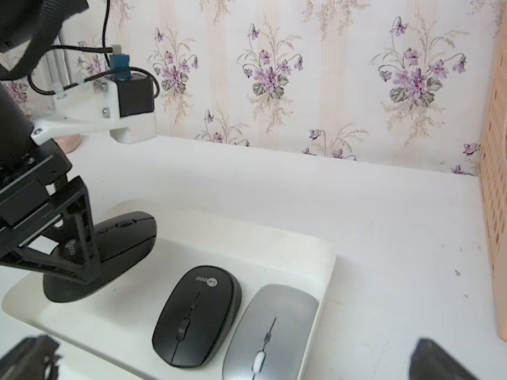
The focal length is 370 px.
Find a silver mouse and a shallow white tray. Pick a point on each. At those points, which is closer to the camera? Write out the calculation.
Silver mouse: pixel (265, 351), depth: about 28.4 cm
Shallow white tray: pixel (104, 326), depth: about 34.2 cm
Compare the depths: 28.4 < 34.2
Closer to the camera: silver mouse
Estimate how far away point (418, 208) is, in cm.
46.0
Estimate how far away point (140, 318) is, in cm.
34.6
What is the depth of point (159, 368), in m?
0.300
